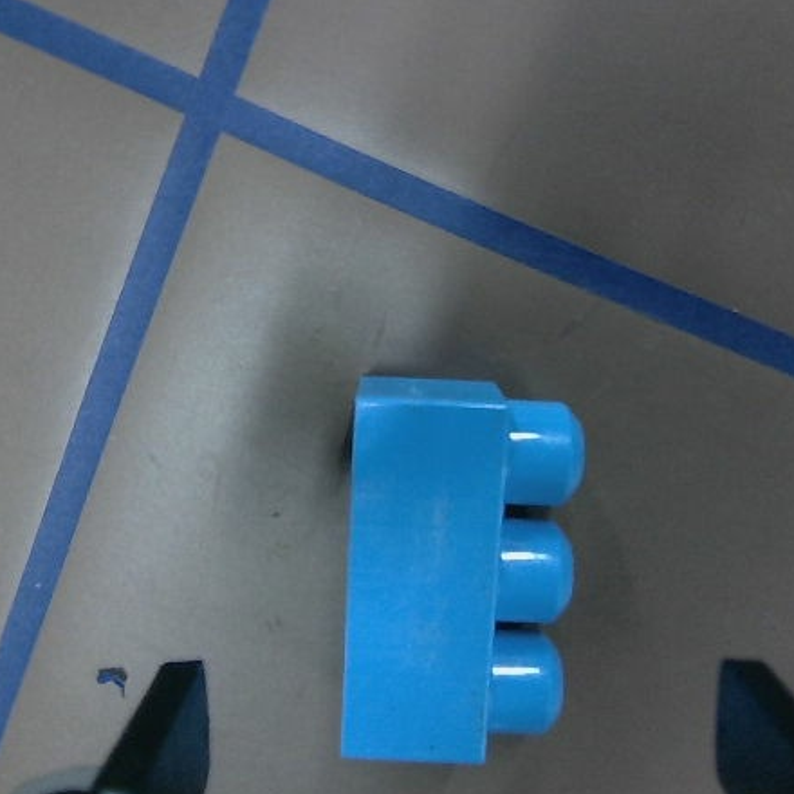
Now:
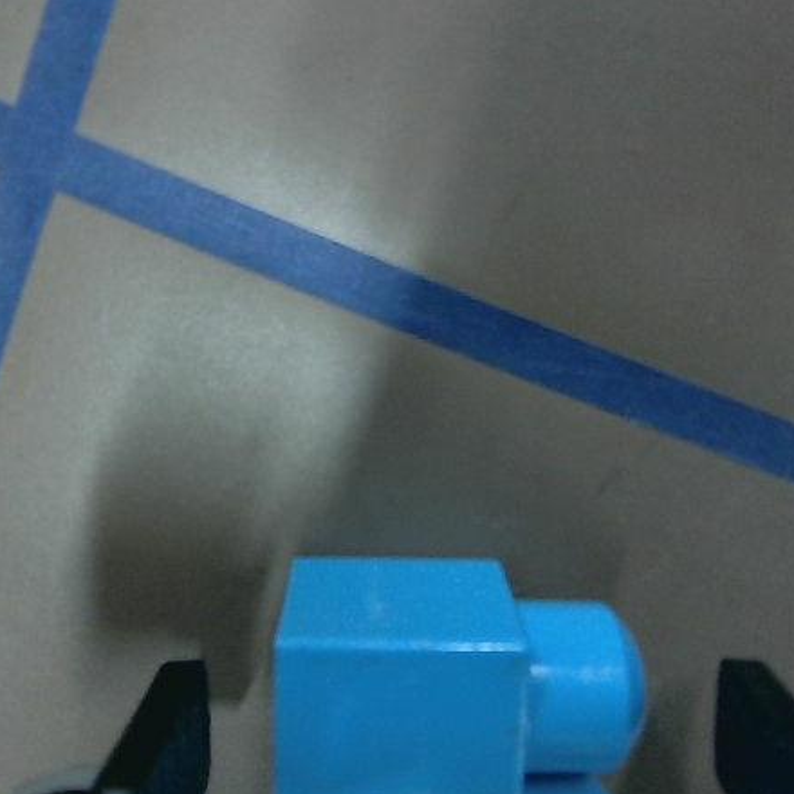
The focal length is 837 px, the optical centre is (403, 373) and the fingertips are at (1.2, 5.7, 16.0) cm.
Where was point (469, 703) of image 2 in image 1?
[470, 441]
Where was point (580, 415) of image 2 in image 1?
[550, 285]
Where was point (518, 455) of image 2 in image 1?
[509, 311]
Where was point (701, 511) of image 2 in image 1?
[627, 352]
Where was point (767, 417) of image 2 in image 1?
[672, 289]
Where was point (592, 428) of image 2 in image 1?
[557, 294]
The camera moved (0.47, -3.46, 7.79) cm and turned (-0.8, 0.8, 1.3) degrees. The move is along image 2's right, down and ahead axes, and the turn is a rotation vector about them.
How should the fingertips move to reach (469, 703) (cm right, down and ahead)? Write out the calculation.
In image 1: (470, 441)
Lens distortion: small
With the camera's turn undone = (470, 441) rotated by (0.8, -0.8, -1.3) degrees = (460, 428)
Shift in y = 428 - 703 = -275 px
Pixels from centre = 428 - 373 = 55 px
Depth = (focal length · move down - pixels from centre · move ahead) / shift = (837 · (-3.46) - 55 · 7.79) / (-275) = (-2896.02 - 428.45) / (-275) = -3324.47 / (-275) = 12.1 cm
Right of the camera = (x - centre x) · depth / focal length = (469 - 403) · 12.1 / 837 = 1.0 cm
Down from the camera = (y - centre y) · depth / focal length = (703 - 373) · 12.1 / 837 = 4.8 cm
From the fingertips = (right, down, depth) - fingertips = (1.0, 4.8, 12.1) - (1.2, 5.7, 16.0) = (-0.2, -0.9, -3.9) cm
Between the fingers? maybe
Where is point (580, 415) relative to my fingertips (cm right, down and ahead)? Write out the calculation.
In image 1: (550, 285)
Lens distortion: small
With the camera's turn undone = (550, 285) rotated by (0.8, -0.8, -1.3) degrees = (536, 270)
Shift in y = 270 - 415 = -145 px
Pixels from centre = 270 - 373 = -103 px
Depth = (focal length · move down - pixels from centre · move ahead) / shift = (837 · (-3.46) - (-103) · 7.79) / (-145) = (-2896.02 - (-802.37)) / (-145) = -2093.65 / (-145) = 14.4 cm
Right of the camera = (x - centre x) · depth / focal length = (580 - 403) · 14.4 / 837 = 3.0 cm
Down from the camera = (y - centre y) · depth / focal length = (415 - 373) · 14.4 / 837 = 0.7 cm
From the fingertips = (right, down, depth) - fingertips = (3.0, 0.7, 14.4) - (1.2, 5.7, 16.0) = (1.8, -5.0, -1.6) cm
Between the fingers? no
